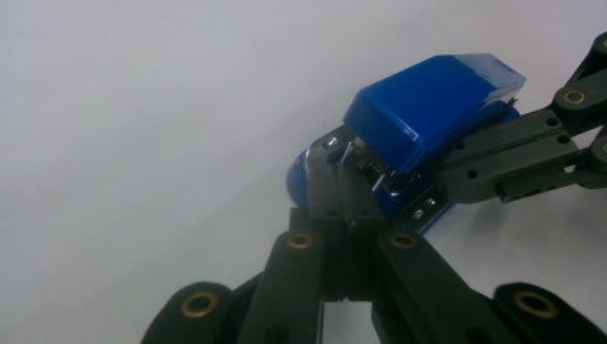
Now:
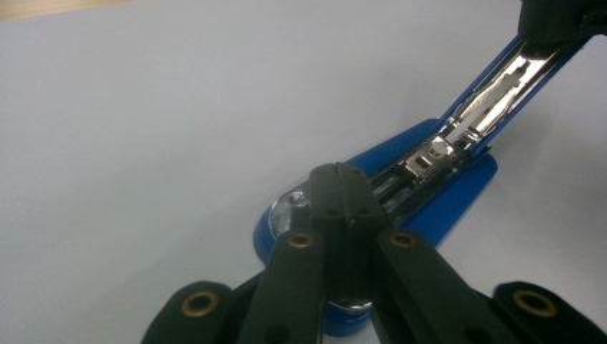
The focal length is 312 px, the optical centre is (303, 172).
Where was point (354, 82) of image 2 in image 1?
[374, 35]
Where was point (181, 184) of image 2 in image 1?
[211, 131]
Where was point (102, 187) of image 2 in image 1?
[133, 132]
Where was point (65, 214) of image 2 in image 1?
[100, 157]
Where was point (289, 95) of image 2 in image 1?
[310, 47]
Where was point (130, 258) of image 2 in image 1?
[170, 200]
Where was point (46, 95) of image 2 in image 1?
[63, 42]
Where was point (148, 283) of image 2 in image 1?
[189, 222]
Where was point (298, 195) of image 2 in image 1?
[332, 140]
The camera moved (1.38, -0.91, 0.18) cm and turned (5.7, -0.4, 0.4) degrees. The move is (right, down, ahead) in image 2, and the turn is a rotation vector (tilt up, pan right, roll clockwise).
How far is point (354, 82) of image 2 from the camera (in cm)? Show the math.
Same point in image 1: (374, 35)
Lens distortion: small
Corrected for the turn = (374, 35) rotated by (-5.7, 0.4, -0.4) degrees = (373, 70)
Shift in x = 373 − 354 = 19 px
Pixels from centre = 373 − 303 = 70 px
Depth = (focal length × move right − pixels from centre × move ahead) ÷ shift = (312 × 1.38 − 70 × 0.18) ÷ 19 = (430.56 − 12.6) ÷ 19 = 417.96 ÷ 19 = 22.0 cm
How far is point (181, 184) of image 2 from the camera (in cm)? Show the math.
Same point in image 1: (211, 131)
Lens distortion: small
Corrected for the turn = (211, 131) rotated by (-5.7, 0.4, -0.4) degrees = (214, 163)
Shift in x = 214 − 181 = 33 px
Pixels from centre = 214 − 303 = -89 px
Depth = (focal length × move right − pixels from centre × move ahead) ÷ shift = (312 × 1.38 − (-89) × 0.18) ÷ 33 = (430.56 − (-16.02)) ÷ 33 = 446.58 ÷ 33 = 13.5 cm
